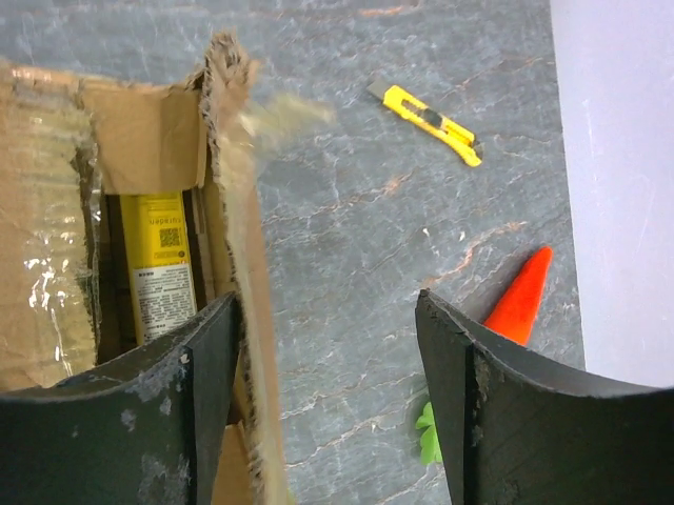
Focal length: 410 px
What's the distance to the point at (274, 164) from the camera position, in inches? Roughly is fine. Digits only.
13
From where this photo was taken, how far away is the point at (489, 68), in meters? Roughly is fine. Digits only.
0.46
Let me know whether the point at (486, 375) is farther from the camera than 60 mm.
Yes.
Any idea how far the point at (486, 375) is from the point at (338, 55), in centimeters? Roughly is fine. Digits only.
36
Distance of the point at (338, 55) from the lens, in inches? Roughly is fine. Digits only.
15
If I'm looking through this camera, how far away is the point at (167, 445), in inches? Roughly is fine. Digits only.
3
